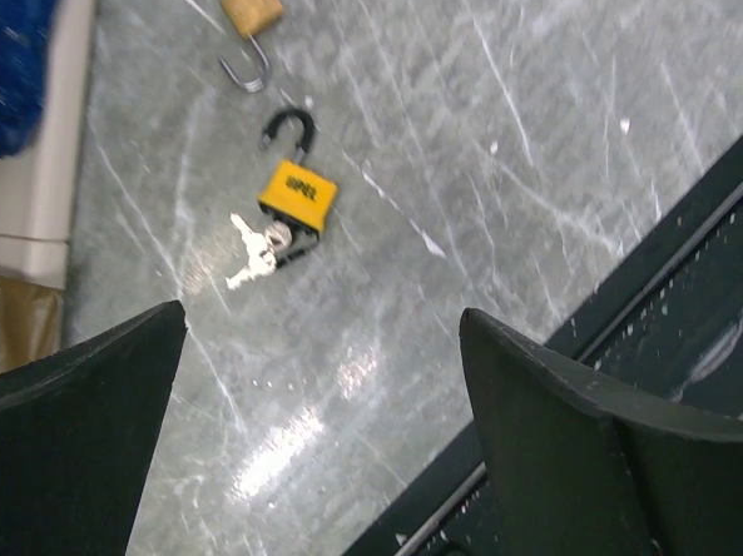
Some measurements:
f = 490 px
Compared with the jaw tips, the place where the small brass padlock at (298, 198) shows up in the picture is higher.
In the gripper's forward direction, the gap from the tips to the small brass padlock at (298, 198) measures 16 cm.
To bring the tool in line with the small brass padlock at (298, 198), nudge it left.
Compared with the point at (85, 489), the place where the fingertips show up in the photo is higher.
